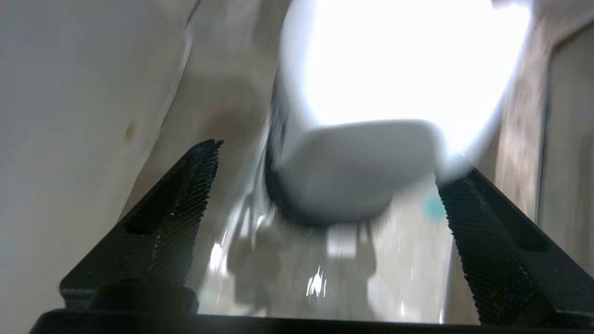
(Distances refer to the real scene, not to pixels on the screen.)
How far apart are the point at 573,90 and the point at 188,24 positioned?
44.9 cm

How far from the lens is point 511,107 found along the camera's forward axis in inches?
11.92

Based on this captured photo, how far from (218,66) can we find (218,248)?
0.601ft

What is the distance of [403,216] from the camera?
0.300 meters

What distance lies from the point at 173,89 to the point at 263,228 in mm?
158

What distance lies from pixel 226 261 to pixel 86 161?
132 mm

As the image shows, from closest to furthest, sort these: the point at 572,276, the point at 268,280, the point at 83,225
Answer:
the point at 572,276 → the point at 83,225 → the point at 268,280

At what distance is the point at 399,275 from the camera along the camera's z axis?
281 millimetres

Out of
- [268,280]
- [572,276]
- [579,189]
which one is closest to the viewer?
[572,276]

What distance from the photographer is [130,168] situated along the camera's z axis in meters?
0.243

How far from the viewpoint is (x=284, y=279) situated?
26.3cm

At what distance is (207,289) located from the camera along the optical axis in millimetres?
251

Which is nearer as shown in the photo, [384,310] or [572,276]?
[572,276]

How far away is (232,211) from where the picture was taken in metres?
0.272

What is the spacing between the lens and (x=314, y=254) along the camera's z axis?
27.4 centimetres

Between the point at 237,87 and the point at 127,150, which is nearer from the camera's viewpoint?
the point at 127,150

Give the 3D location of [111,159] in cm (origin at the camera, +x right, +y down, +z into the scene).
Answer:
(-13.7, -0.6, 21.7)

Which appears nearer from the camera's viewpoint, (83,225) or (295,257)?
(83,225)

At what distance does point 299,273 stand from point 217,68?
0.219 m

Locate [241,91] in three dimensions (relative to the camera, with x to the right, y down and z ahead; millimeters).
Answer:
(-59, -79, 307)

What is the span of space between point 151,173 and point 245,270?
121 millimetres

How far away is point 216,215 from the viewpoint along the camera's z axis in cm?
26.9

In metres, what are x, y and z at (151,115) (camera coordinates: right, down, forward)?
(-0.126, -0.045, 0.254)
